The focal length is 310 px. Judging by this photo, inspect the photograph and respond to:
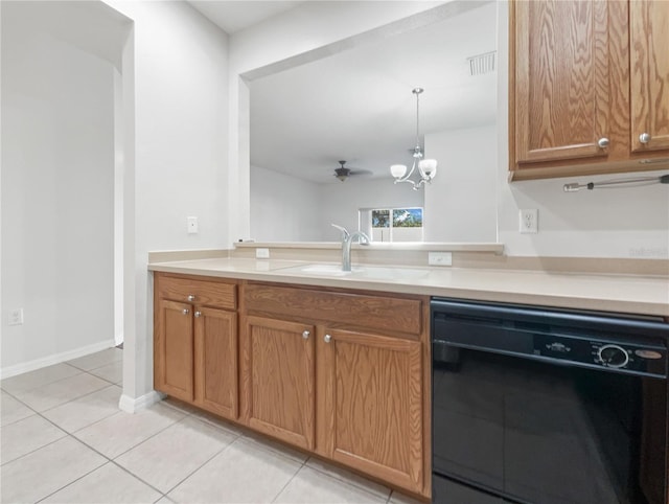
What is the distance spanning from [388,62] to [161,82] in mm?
1883

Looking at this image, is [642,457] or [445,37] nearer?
[642,457]

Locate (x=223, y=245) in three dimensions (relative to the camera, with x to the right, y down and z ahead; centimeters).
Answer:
(-89, -5, 244)

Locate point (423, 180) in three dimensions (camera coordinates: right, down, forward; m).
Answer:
(1.16, -0.93, 3.97)

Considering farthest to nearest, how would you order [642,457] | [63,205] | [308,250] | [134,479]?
[63,205] → [308,250] → [134,479] → [642,457]

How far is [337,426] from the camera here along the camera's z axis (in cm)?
130

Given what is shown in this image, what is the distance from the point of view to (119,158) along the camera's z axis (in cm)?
283

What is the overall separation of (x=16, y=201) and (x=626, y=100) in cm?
366

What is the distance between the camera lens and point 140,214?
1.88m

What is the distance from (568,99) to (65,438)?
2.75 m

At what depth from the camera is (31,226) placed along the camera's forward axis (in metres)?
2.41

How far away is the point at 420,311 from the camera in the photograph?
113cm

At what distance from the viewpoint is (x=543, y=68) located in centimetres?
116

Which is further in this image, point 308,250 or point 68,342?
point 68,342

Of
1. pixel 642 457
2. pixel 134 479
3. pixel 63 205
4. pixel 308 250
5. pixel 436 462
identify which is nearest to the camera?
pixel 642 457

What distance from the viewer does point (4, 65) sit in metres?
2.25

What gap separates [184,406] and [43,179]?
2165 millimetres

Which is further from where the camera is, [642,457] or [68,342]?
[68,342]

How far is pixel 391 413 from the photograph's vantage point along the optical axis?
1181 millimetres

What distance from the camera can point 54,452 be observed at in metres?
1.48

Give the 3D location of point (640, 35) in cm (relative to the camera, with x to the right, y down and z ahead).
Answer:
(101, -72, 101)

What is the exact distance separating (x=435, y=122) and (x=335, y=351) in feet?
12.6

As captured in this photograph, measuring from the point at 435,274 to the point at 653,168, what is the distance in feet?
3.02
